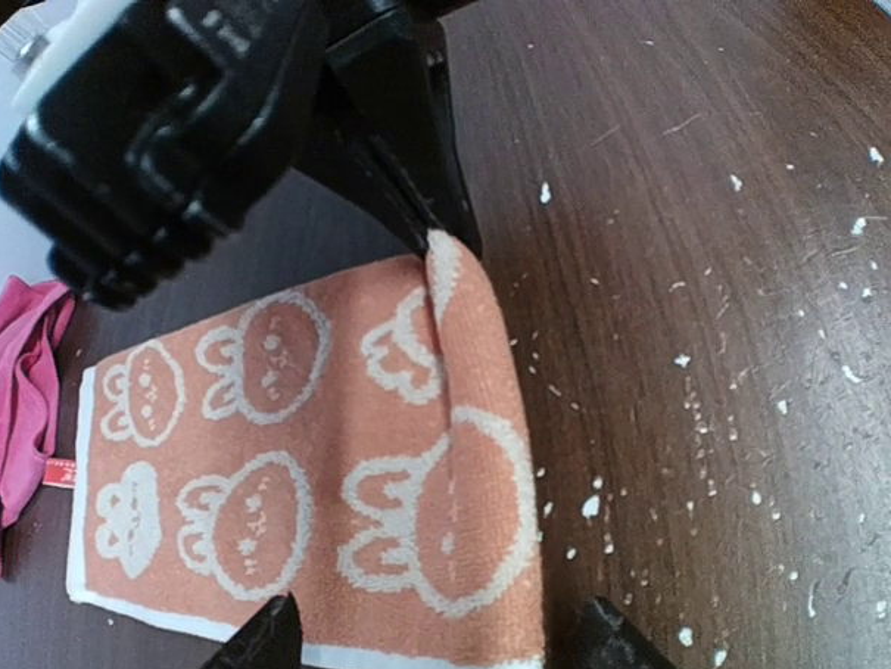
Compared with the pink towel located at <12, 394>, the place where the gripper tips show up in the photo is lower.
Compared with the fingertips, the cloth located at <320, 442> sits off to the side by 3.6 cm to the left.
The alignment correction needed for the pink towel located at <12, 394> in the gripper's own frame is 34.4 cm to the left and 5.6 cm down.
